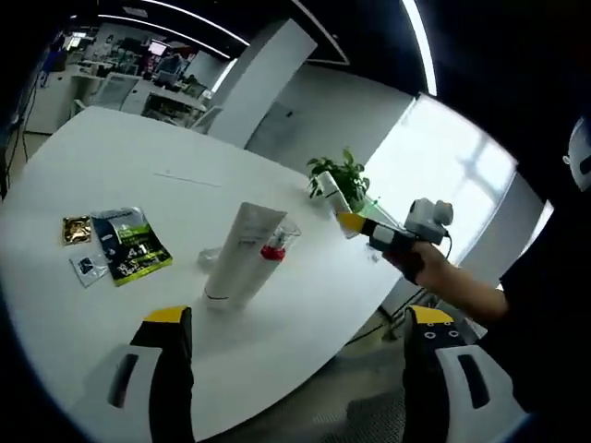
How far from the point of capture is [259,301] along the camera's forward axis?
1.100 ft

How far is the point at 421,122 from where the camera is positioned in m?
2.024

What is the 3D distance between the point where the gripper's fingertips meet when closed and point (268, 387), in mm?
201

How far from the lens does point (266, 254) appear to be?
0.818 feet

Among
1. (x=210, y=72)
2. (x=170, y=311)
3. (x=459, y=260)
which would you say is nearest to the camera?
(x=170, y=311)

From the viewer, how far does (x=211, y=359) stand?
0.191 metres

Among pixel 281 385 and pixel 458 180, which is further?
pixel 458 180

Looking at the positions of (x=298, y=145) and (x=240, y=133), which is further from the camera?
(x=298, y=145)

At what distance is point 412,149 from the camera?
2123 mm

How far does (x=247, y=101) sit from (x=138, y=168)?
105.09 inches

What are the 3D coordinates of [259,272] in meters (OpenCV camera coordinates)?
(-0.056, 0.071, 0.260)

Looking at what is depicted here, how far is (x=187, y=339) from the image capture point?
7.6 cm

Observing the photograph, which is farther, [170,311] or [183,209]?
[183,209]

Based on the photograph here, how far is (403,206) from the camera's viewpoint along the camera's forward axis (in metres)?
2.183

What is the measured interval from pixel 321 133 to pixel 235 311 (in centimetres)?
304.9

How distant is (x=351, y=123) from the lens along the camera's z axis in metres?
2.596

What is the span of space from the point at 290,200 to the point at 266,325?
675mm

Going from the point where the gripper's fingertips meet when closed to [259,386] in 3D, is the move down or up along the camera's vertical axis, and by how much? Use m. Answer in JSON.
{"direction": "down", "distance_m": 0.178}

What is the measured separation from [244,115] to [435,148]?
2760mm

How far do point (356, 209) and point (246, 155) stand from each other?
0.756 meters

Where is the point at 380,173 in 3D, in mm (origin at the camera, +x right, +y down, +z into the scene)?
(1085, -639, 2380)

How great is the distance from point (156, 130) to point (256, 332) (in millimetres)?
884

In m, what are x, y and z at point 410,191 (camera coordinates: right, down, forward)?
(1.387, -0.370, 2.135)

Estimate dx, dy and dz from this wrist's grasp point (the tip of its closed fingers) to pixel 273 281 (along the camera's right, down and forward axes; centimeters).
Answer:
(-5.2, 7.9, 28.1)

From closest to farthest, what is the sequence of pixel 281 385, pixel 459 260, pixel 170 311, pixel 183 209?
pixel 170 311
pixel 281 385
pixel 183 209
pixel 459 260

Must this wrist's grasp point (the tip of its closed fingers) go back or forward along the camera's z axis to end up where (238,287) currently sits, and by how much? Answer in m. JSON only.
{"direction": "forward", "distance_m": 0.138}

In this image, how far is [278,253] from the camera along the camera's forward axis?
0.258m
